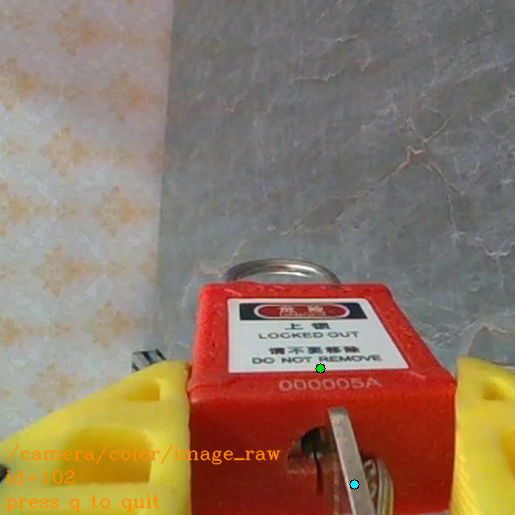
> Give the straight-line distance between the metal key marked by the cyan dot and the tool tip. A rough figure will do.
2 cm.
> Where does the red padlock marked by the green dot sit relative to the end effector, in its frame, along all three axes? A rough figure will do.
Left by 0 cm, up by 1 cm and back by 0 cm.
